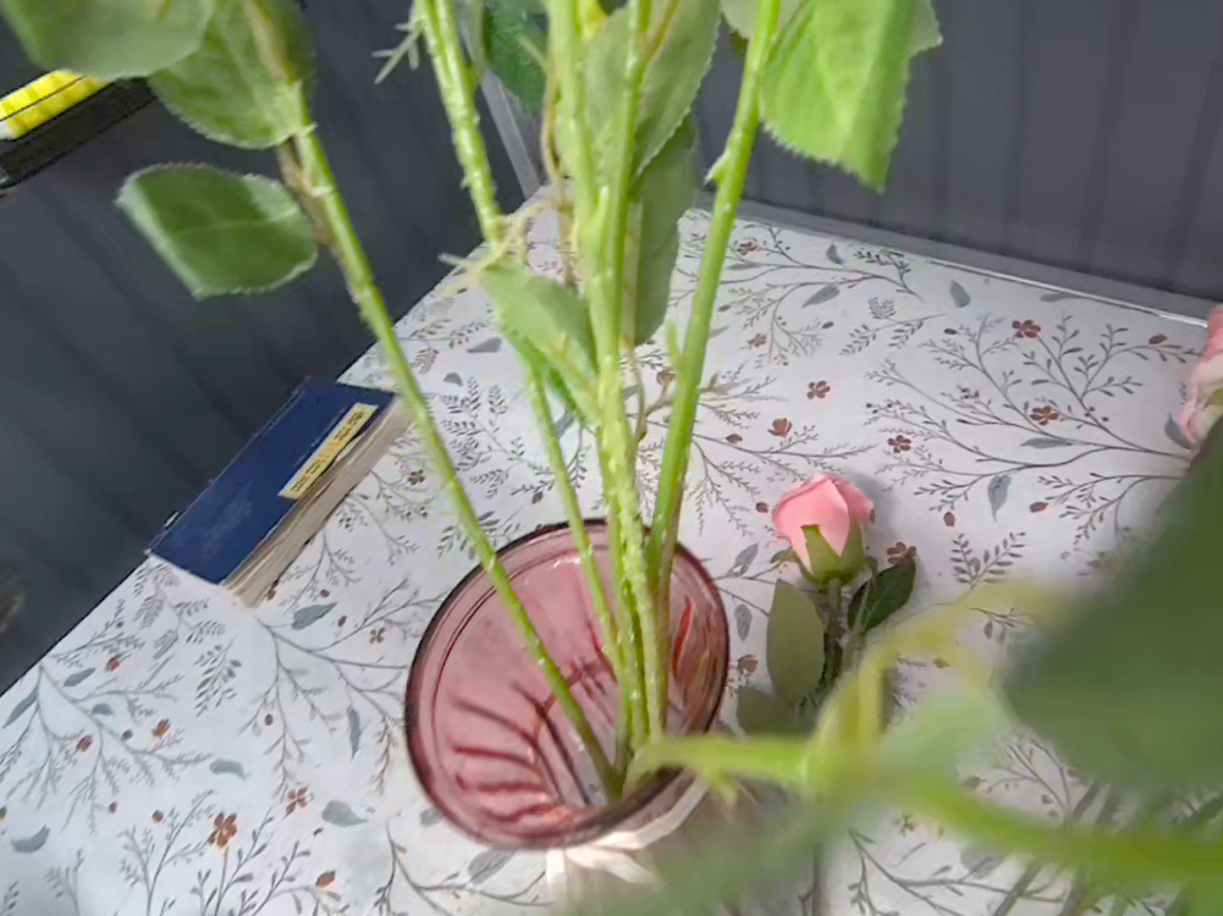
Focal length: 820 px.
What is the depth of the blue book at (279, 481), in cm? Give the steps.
True span ≈ 18.2 cm
Opposite edges: (200, 578), (358, 387)
Apparent span = √((358 - 200)² + (578 - 387)²) = 248 px
Depth = focal length · true span / apparent span = 820 · 18.2 / 248 = 60.2 cm
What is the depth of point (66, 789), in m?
0.528
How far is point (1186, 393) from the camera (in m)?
0.468
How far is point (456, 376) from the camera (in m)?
0.687
